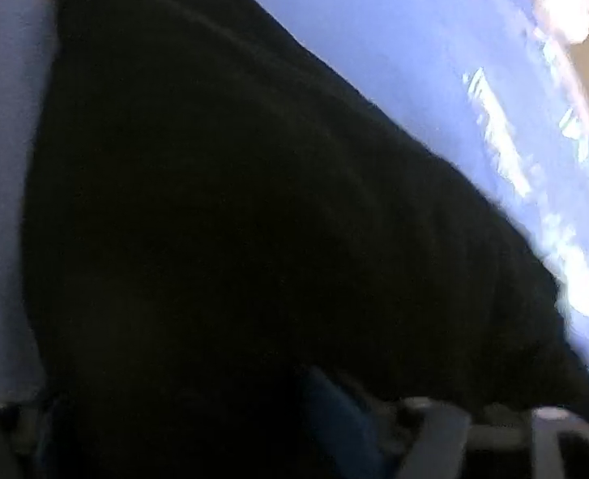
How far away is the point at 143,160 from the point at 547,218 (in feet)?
1.550

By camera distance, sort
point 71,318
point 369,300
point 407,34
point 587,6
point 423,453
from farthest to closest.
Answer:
1. point 587,6
2. point 407,34
3. point 369,300
4. point 71,318
5. point 423,453

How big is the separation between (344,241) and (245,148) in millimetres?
37

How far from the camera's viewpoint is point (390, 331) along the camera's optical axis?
16.9 cm

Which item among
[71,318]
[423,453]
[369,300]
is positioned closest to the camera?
[423,453]

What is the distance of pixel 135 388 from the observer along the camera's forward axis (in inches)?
4.76

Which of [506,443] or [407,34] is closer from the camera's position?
[506,443]

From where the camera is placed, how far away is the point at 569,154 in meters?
0.709

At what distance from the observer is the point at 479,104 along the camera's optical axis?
501 mm

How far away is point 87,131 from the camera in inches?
5.83

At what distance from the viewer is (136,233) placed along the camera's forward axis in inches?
5.45

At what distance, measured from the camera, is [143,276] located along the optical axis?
0.135 meters

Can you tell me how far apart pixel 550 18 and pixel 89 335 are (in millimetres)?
1195

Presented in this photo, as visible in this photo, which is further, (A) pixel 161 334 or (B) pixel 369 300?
(B) pixel 369 300

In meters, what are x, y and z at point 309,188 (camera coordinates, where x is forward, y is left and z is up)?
(0.163, -0.004, 0.014)

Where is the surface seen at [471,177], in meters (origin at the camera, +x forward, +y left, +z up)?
(0.414, -0.128, 0.044)

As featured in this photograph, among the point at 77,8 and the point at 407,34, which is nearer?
the point at 77,8

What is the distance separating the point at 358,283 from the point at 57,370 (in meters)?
0.084

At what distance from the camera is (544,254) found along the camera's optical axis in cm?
48.7

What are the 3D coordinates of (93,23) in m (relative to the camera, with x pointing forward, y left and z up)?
(0.169, 0.061, 0.068)

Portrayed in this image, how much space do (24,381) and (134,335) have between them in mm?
33

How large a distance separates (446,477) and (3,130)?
143mm

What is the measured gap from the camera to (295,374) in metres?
0.144
